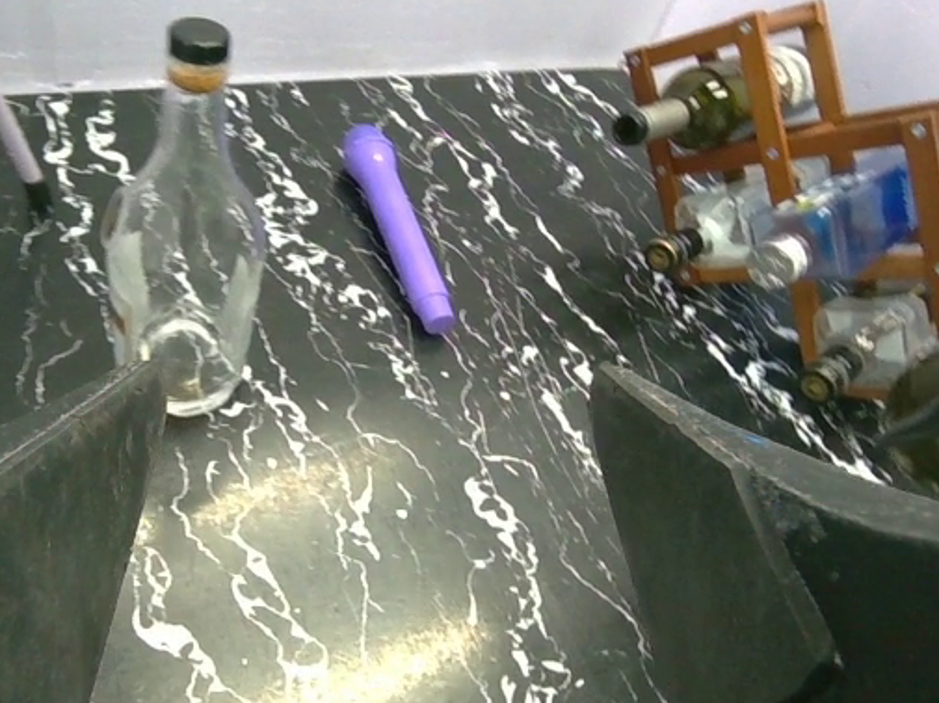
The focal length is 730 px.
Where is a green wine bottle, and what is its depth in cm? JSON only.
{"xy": [703, 110], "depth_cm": 61.7}
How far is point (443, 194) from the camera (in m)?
0.725
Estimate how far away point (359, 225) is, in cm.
66.3
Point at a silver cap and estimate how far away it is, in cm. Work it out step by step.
Position in the image: (778, 263)
Edges: (770, 240), (788, 285)
Apparent size = sqrt((788 - 770)**2 + (285 - 240)**2) = 48 px
Physical size ~ 3.4 cm
Depth = focal length * physical size / apparent size = 730 * 3.4 / 48 = 51.7 cm
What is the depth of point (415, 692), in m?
0.398
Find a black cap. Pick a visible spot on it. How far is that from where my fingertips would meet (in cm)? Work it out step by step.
Where the fingertips would meet: at (377, 381), depth ~ 14.9 cm
Black cap: at (199, 43), depth ~ 32.8 cm
Forward = object depth - fingertip depth = 32.8 - 14.9 = 17.9 cm
Right of the fingertips ~ -8.2 cm
Down from the fingertips ~ -13.0 cm
Distance = sqrt(forward**2 + right**2 + down**2) = sqrt(17.9**2 + (-8.2)**2 + (-13.0)**2) = 23.6 cm
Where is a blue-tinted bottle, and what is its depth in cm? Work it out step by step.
Position in the image: (835, 229)
Edges: (812, 188), (856, 276)
Apparent size = sqrt((856 - 812)**2 + (276 - 188)**2) = 98 px
Physical size ~ 7.6 cm
Depth = focal length * physical size / apparent size = 730 * 7.6 / 98 = 56.6 cm
